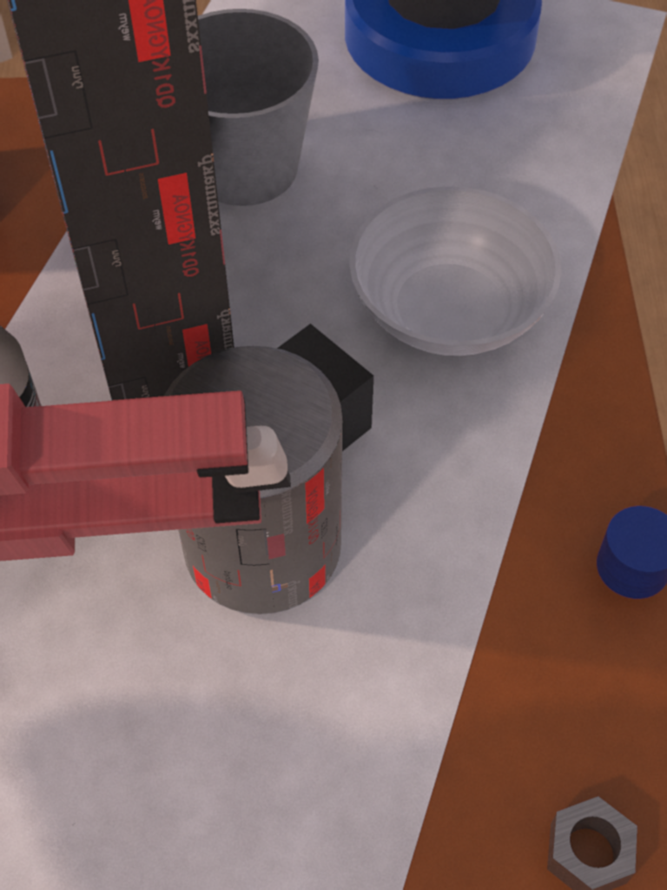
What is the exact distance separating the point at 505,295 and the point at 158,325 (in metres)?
0.227

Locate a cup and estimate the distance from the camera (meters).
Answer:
(252, 81), 0.711 meters

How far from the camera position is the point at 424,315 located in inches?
25.80

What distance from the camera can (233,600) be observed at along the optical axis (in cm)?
55.1

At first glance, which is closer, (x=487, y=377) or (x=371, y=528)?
(x=371, y=528)

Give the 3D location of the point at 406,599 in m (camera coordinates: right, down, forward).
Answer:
(0.034, 0.071, 0.567)

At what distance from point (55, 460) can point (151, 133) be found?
0.122m

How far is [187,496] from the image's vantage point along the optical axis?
0.436 metres

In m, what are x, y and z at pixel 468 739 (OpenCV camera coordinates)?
(0.058, 0.126, 0.531)

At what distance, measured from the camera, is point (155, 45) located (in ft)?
1.299

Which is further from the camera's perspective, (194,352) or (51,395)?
(51,395)

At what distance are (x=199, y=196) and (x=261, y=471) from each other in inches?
4.47

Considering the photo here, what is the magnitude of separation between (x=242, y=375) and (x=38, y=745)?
183mm

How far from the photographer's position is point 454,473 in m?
0.605

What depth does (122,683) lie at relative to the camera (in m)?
0.545

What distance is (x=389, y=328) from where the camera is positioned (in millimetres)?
615

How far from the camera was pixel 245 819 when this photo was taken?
511 millimetres

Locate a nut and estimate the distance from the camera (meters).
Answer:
[605,826], 0.499 meters

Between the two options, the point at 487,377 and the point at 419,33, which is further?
the point at 419,33
